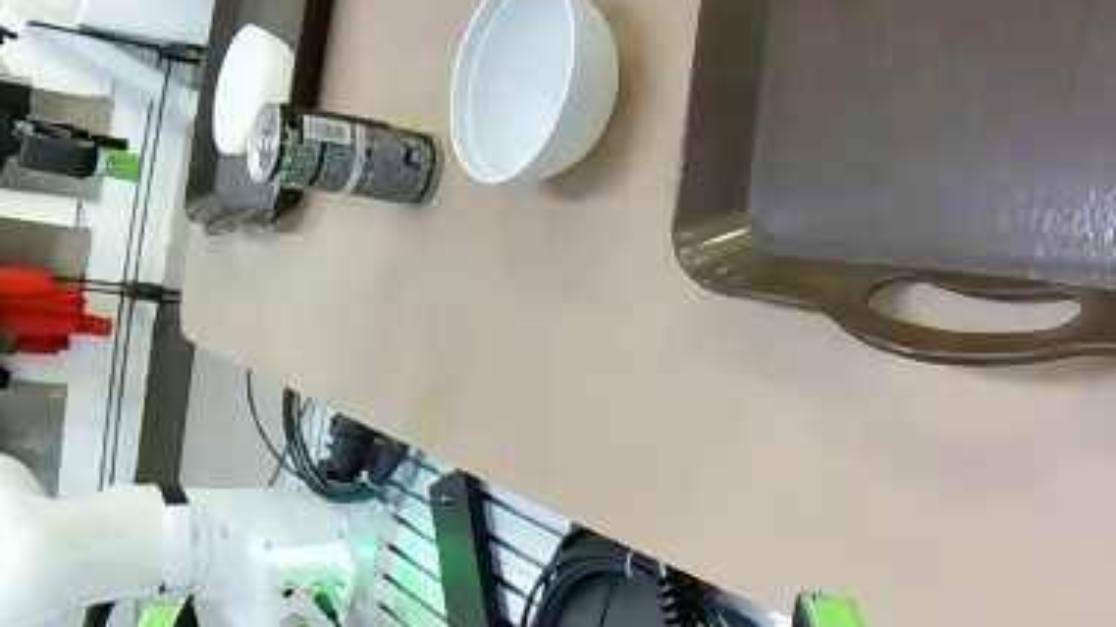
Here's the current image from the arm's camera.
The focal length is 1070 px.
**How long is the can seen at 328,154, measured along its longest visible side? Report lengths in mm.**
118 millimeters.

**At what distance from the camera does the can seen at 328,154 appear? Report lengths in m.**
0.643 meters.

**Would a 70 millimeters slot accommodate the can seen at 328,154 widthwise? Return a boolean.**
True

